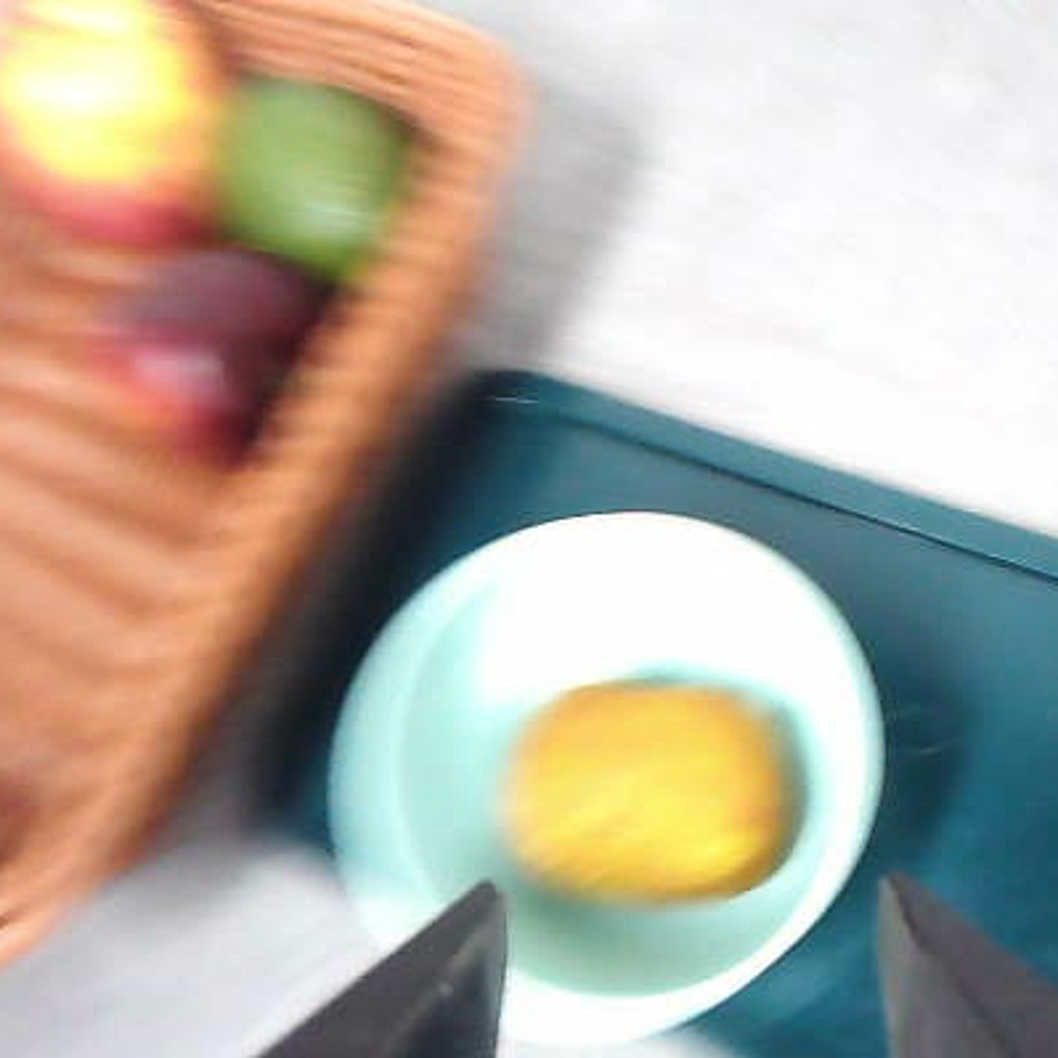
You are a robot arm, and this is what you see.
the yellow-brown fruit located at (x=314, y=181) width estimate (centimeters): 5.4
